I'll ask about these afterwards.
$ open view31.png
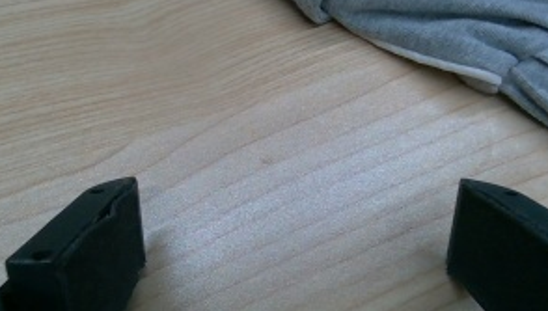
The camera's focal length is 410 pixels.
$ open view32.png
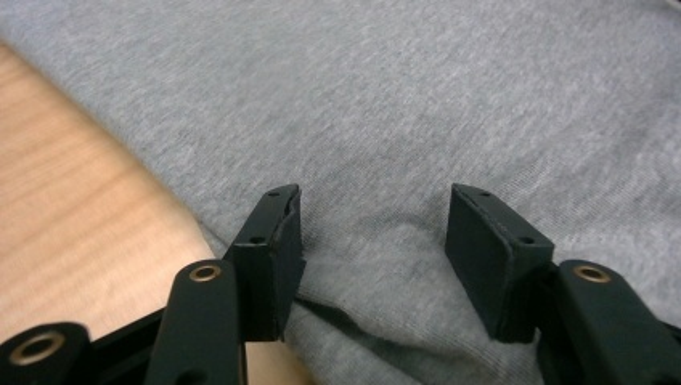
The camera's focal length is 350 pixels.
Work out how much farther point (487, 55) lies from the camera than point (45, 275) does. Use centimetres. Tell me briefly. About 2.1 cm.
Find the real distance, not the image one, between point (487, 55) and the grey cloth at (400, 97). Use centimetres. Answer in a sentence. I get 4.1 cm.
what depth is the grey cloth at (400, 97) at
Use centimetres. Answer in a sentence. It's 12.0 cm away.
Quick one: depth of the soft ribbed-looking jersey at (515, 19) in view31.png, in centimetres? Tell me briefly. 13.1 cm or so.
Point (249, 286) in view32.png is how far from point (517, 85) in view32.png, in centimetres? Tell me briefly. Roughly 11.1 cm in a straight line.
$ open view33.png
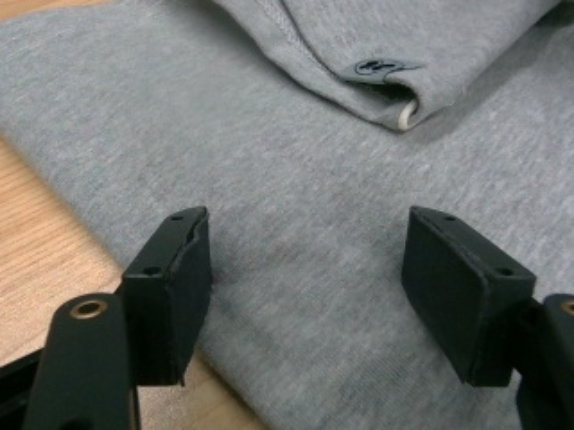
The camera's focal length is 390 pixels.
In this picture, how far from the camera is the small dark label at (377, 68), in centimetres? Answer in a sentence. The depth is 12.7 cm.
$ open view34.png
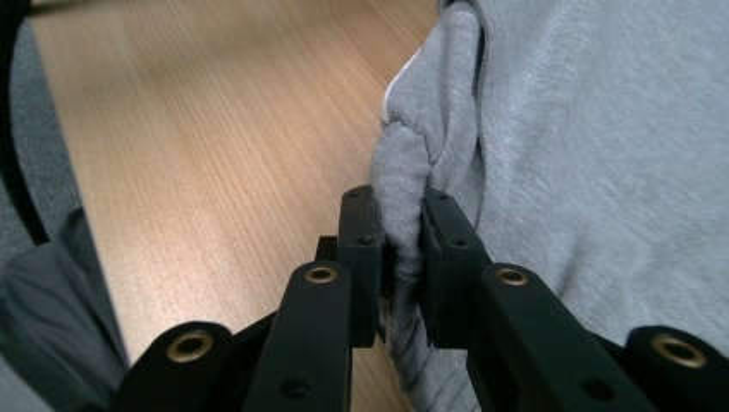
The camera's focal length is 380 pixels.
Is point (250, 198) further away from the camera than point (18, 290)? Nope.
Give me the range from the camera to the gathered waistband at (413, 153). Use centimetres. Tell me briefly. Looks like 11.1 cm.
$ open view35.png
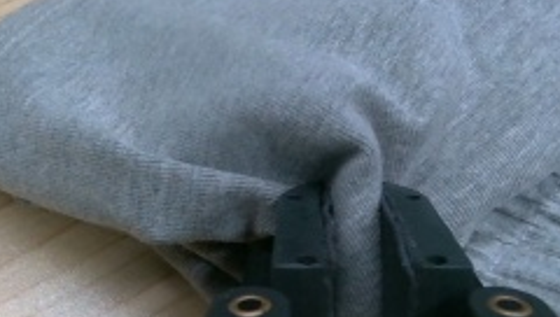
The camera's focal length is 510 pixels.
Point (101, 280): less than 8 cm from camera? Nope.
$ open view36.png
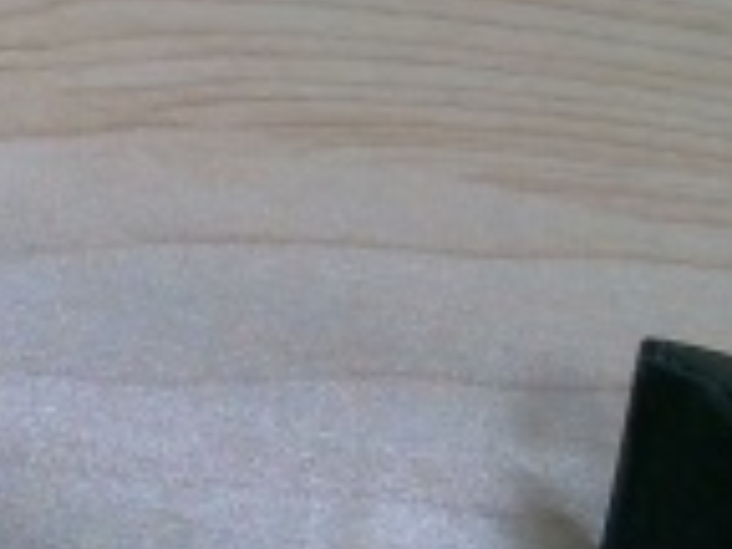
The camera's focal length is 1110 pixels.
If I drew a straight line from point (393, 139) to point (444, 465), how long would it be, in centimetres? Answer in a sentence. They're about 4.0 cm apart.
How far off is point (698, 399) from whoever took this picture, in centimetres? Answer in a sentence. The camera is 8.6 cm from point (698, 399).
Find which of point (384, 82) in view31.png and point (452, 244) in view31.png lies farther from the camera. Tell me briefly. Farther: point (384, 82) in view31.png
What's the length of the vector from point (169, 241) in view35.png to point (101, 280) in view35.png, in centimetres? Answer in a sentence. It's about 4.0 cm.
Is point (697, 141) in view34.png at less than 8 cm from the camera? Nope.
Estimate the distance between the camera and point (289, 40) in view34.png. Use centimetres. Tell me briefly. 18.0 cm.
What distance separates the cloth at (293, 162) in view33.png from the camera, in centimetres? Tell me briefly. About 11.1 cm from the camera.
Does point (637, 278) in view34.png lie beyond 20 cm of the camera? Nope.
